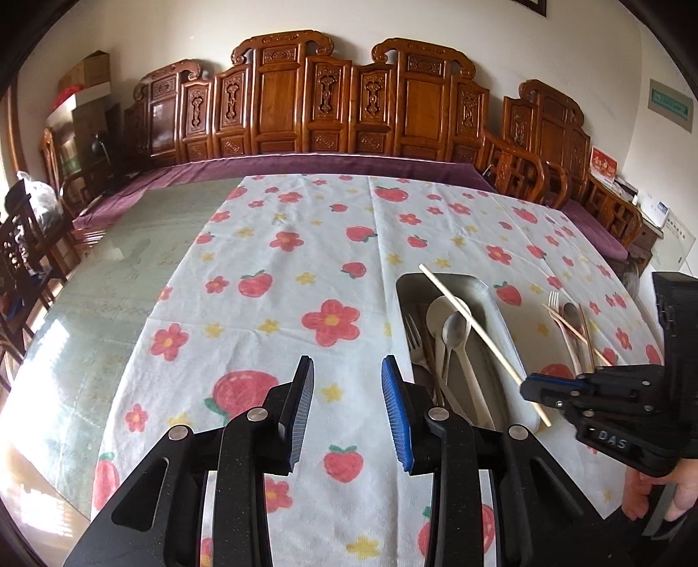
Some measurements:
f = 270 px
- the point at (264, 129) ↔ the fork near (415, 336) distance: 127.9 centimeters
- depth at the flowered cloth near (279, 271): 38.1 centimeters
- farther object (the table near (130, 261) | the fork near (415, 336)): The table
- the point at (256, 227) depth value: 46.1 centimeters
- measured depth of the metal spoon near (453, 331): 29.1 centimeters
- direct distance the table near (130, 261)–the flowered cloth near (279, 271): 32.6 centimeters
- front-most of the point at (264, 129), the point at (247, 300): The point at (247, 300)
